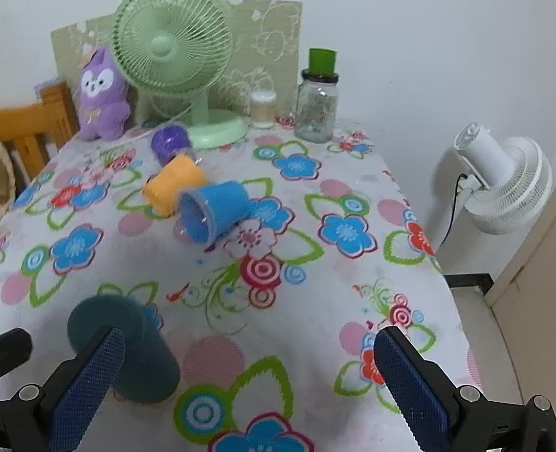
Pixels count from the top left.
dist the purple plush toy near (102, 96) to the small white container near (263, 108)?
Approx. 35.7 centimeters
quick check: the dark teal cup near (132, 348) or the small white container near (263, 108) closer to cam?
The dark teal cup
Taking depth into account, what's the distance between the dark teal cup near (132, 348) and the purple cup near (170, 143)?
Approx. 37.9 centimeters
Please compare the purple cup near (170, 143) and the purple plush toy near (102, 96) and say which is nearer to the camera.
The purple cup
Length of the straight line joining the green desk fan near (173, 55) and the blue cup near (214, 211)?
Approx. 27.7 centimeters
